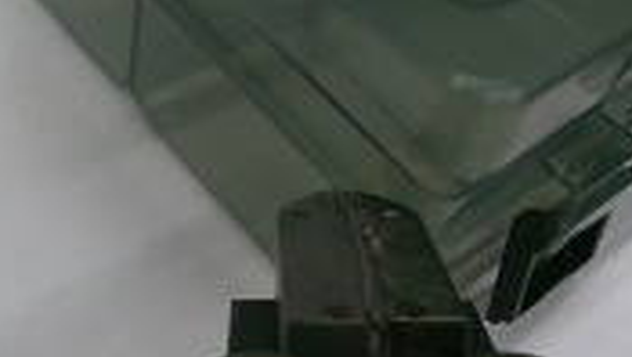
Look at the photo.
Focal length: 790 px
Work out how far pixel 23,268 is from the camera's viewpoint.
About 12.6 centimetres
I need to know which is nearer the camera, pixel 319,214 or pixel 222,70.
Pixel 319,214
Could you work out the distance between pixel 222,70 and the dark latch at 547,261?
About 6.4 centimetres
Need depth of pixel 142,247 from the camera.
About 13.5 centimetres
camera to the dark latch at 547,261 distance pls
About 13.6 centimetres
